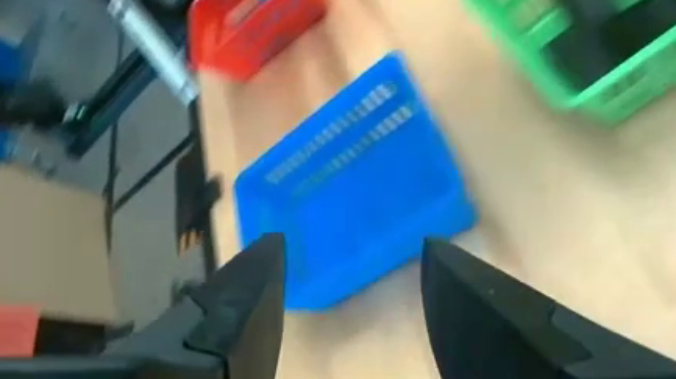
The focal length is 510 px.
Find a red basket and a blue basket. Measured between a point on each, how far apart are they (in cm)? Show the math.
Red basket: at (264, 25), depth ≈ 46.8 cm
Blue basket: at (355, 187), depth ≈ 36.6 cm
Gap across the image ≈ 16.4 cm
Depth gap = 46.8 − 36.6 = 10.2 cm
Straight-line distance = √(gap across the image² + depth gap²) = √(16.4² + 10.2²) = 19.3 cm
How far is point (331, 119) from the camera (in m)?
0.341
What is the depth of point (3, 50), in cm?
353.8
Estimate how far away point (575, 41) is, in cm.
26.6
